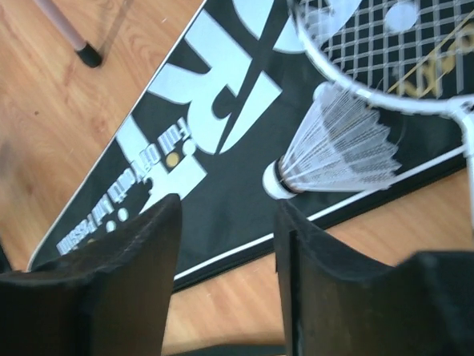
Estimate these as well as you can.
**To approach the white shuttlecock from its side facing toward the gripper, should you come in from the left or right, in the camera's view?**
left

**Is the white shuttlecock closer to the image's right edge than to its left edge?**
yes

